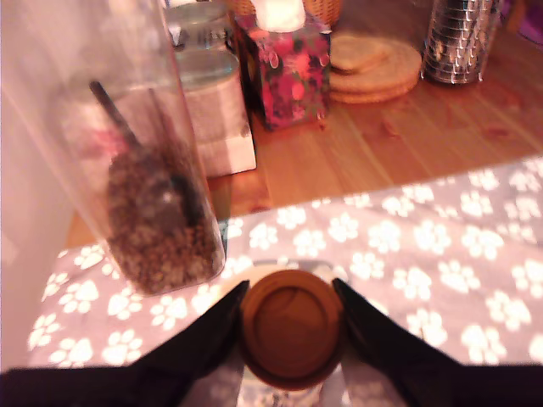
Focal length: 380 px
Operator: Width of the orange-brown coffee capsule near [291, 322] please. (Unit: mm) Format: JSON
Robot: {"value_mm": 27}
Operator: Which is the more distant of the orange-brown coffee capsule near [291, 322] and the paw-print cloth near [424, 254]? Format: JSON
Robot: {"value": "paw-print cloth"}
